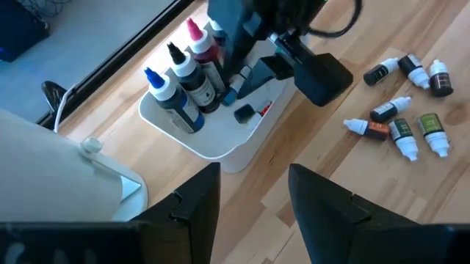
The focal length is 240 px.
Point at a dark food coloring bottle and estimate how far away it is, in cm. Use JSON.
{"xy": [429, 124], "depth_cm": 26.5}
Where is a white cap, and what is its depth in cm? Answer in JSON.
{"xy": [356, 125], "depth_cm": 28.8}
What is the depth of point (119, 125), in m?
0.393
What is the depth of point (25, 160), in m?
0.173
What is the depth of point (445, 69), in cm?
28.9
